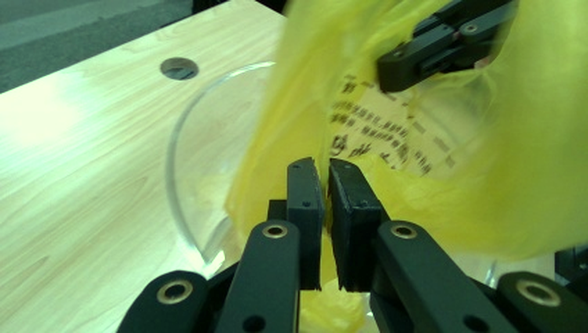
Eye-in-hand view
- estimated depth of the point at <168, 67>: 40.1 centimetres
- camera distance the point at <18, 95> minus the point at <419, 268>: 26.1 centimetres
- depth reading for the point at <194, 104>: 37.0 centimetres
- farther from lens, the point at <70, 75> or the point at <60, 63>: The point at <60, 63>
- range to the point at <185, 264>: 25.5 centimetres
